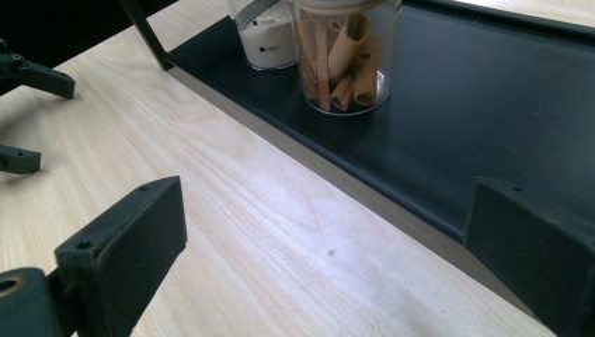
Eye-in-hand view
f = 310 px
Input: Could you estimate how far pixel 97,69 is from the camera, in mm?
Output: 330 mm
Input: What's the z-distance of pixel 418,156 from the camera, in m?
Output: 0.179 m
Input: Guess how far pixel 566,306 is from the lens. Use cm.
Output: 6.4 cm
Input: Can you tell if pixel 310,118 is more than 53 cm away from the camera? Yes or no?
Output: no
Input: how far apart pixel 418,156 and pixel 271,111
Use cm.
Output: 10.5 cm
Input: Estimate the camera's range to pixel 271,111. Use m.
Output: 0.221 m
